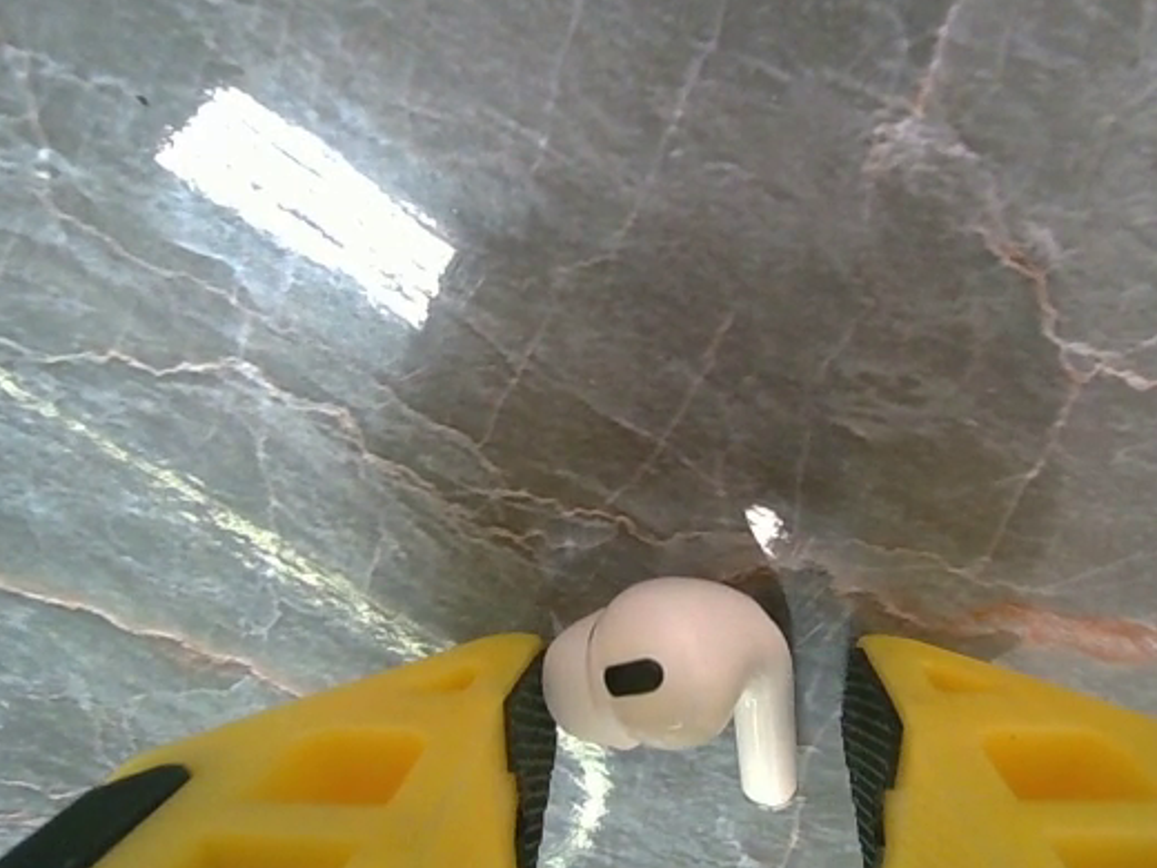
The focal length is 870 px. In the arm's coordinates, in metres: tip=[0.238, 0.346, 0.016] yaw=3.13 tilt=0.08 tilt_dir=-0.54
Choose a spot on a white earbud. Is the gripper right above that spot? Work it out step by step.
White earbud: pixel (644, 666)
Where the gripper would land: (702, 673)
Error right in the image ≈ -0.004 m
Error up in the image ≈ 0.014 m
Image right, in the arm's axes = (cos(yaw), sin(yaw)) = (cos(3.13), sin(3.13)) = (-1.000, 0.012)
Image up, in the arm's axes = (-sin(yaw), cos(yaw)) = (-0.012, -1.000)
Move = error right · image right + error up · image up = -0.004 · (-1.000, 0.012) + 0.014 · (-0.012, -1.000) = (0.004, -0.014) m
New position = tip + move = (0.238, 0.346) + (0.004, -0.014) = (0.242, 0.332) m
Length of the move = √(0.004² + (-0.014)²) = 0.015 m
Lined up (within 0.02 m)? 0.015 < 0.02, so yes
